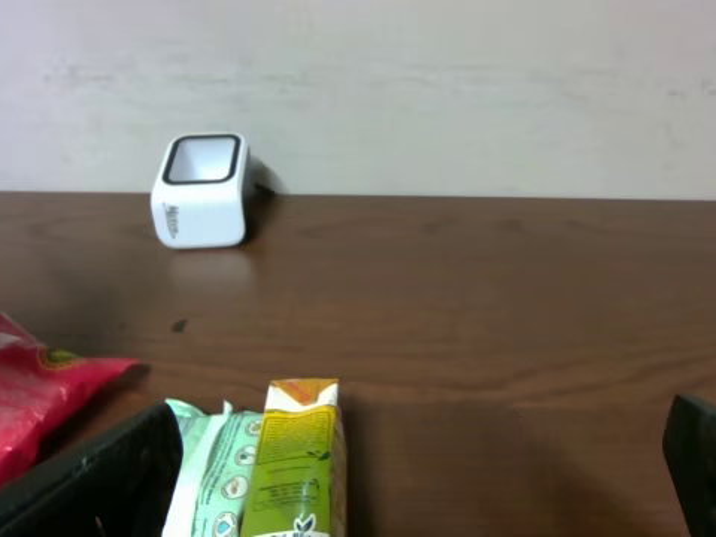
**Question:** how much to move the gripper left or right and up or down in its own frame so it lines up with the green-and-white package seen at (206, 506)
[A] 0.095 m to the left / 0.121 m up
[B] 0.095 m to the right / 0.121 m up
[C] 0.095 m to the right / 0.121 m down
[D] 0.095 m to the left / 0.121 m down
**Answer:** D

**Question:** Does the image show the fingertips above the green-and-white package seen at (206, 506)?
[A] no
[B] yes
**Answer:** B

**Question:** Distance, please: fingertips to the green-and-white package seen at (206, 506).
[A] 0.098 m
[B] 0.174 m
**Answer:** B

